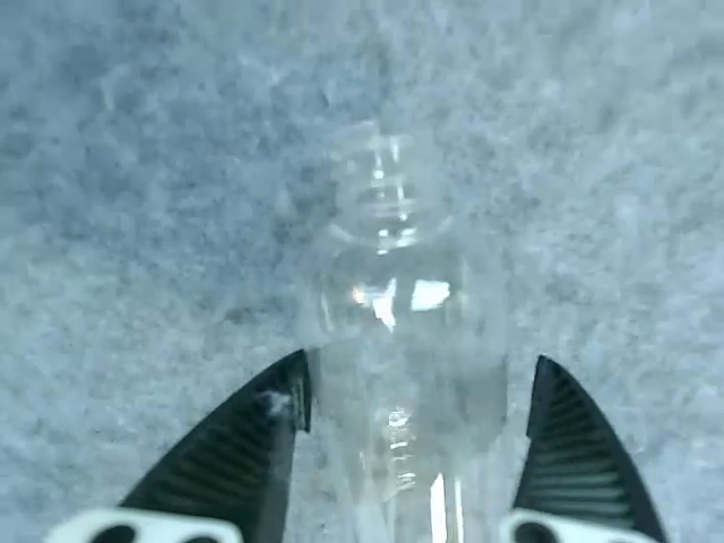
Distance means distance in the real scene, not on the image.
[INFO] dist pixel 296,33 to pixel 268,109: 1.6 cm
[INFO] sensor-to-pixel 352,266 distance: 11.4 cm
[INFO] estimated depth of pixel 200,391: 14.0 cm
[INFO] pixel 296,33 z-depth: 9.9 cm
